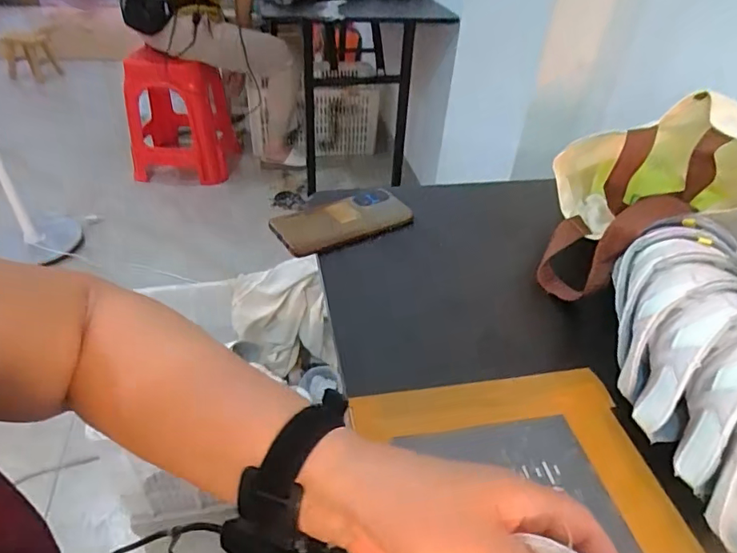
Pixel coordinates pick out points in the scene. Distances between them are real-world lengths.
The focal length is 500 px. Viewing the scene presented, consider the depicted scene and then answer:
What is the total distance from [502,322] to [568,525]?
0.270m

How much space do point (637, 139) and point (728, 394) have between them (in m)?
0.272

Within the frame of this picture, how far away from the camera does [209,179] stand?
2.080 metres

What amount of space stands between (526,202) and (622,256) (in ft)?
0.720

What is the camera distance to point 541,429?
38.9cm

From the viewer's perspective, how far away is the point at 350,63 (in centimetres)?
222.9

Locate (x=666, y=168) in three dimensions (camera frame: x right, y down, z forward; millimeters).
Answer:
(377, -137, 642)

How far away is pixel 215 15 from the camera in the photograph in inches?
69.53

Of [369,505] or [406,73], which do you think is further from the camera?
[406,73]

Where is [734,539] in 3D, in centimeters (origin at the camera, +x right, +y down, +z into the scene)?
(23.6, 17.0, 32.5)

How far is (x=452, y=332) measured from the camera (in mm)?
478

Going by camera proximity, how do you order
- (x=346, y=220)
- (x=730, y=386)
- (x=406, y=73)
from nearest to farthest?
1. (x=730, y=386)
2. (x=346, y=220)
3. (x=406, y=73)

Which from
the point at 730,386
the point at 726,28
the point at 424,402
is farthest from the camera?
the point at 726,28

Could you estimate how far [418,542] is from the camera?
233mm

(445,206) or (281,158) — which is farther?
(281,158)

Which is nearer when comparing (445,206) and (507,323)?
(507,323)

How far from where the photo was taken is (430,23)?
1474 mm

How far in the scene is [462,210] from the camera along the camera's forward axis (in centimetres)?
62.4

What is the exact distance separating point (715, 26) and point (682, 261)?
0.768 meters

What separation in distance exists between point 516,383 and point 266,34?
5.907 feet

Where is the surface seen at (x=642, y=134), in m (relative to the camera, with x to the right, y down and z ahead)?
(0.271, -0.141, 0.501)

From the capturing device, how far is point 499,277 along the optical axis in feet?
1.811

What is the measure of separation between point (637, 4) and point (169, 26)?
1542 mm
